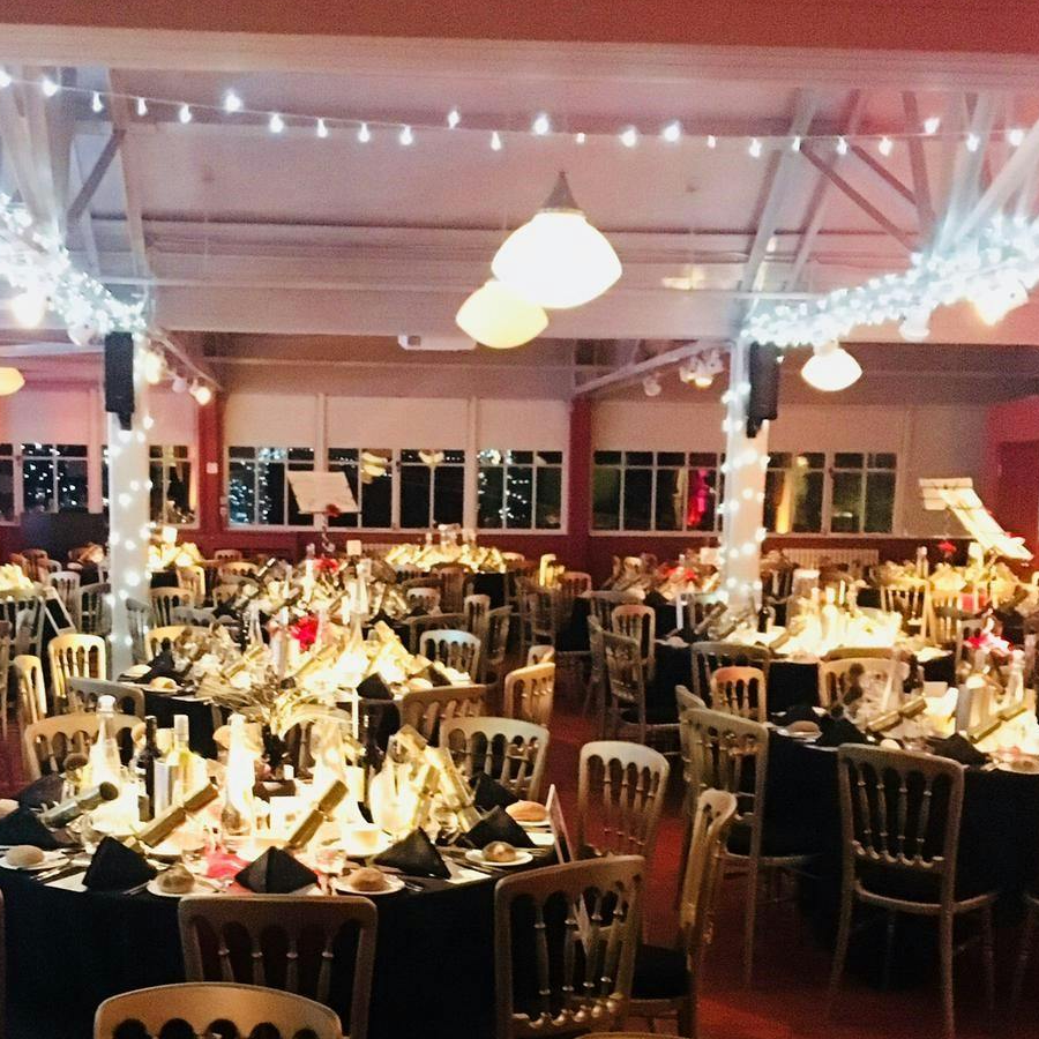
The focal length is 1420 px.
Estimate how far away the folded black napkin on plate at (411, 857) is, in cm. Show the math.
Edges: (373, 861), (444, 861)
Physical size ≈ 18.3 cm
Apparent size = 444 − 373 = 71 px
Depth = focal length × physical size ÷ apparent size = 1420 × 18.3 ÷ 71 = 366.0 cm
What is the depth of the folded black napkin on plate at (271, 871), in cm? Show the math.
Edges: (235, 876), (317, 876)
Physical size ≈ 20.1 cm
Apparent size = 317 − 235 = 82 px
Depth = focal length × physical size ÷ apparent size = 1420 × 20.1 ÷ 82 = 348.1 cm
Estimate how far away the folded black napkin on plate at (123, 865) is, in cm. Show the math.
Edges: (85, 870), (156, 870)
Physical size ≈ 17.7 cm
Apparent size = 156 − 85 = 71 px
Depth = focal length × physical size ÷ apparent size = 1420 × 17.7 ÷ 71 = 354.0 cm
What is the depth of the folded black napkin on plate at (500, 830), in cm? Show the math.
Edges: (462, 840), (529, 838)
Physical size ≈ 18.6 cm
Apparent size = √((529 − 462)² + (840 − 838)²) = 67 px
Depth = focal length × physical size ÷ apparent size = 1420 × 18.6 ÷ 67 = 394.2 cm
